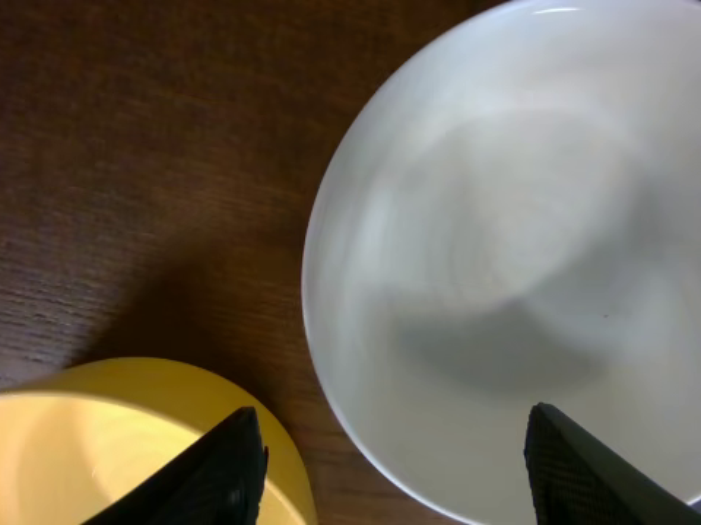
In the gripper's forward direction, the gap from the tips to the bowl located at (584, 241) measures 6.4 centimeters.
The left/right gap between the gripper fingers and the bowl located at (584, 241) measures 5.8 centimeters to the right.
